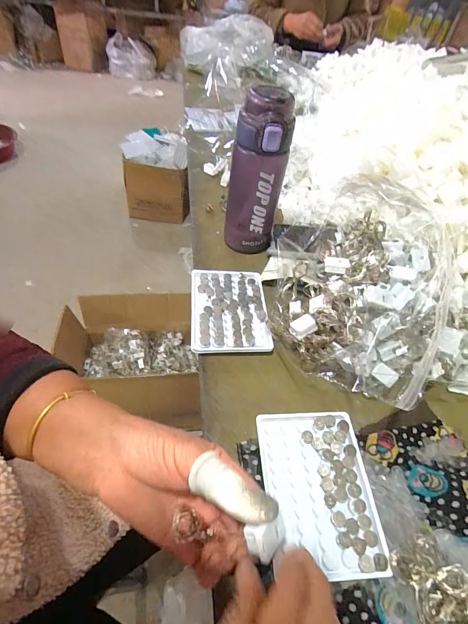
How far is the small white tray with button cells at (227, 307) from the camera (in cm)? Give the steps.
Opposite edges: (231, 271), (231, 353)
Physical size ≈ 10.3 cm
Size in pixels = 353 - 271 = 82 px
Focal length ≈ 330 px
Depth = focal length · physical size / size in pixels = 330 · 10.3 / 82 = 41.5 cm
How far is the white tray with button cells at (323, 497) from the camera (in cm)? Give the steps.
Opposite edges: (296, 413), (345, 581)
Physical size ≈ 15.5 cm
Size in pixels = √((345 - 296)² + (581 - 413)²) = 175 px
Depth = focal length · physical size / size in pixels = 330 · 15.5 / 175 = 29.2 cm
